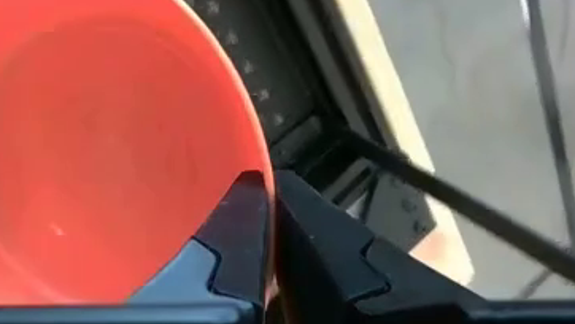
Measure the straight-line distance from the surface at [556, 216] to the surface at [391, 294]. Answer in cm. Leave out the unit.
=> 248.7
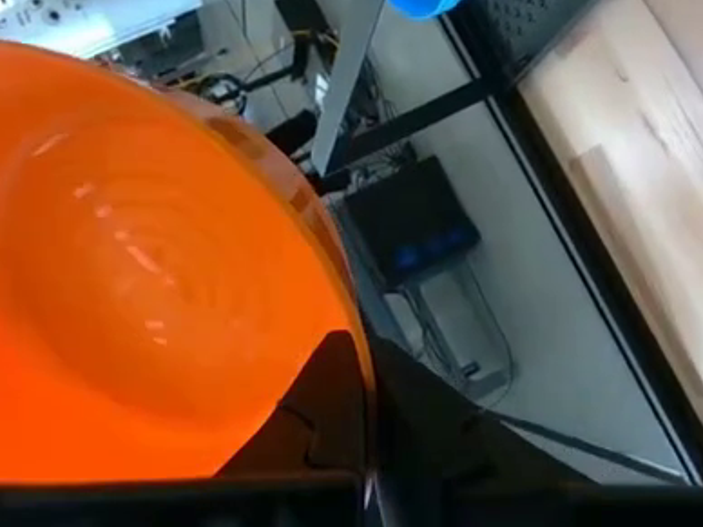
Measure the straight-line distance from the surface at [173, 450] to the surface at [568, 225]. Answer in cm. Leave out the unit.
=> 33.3
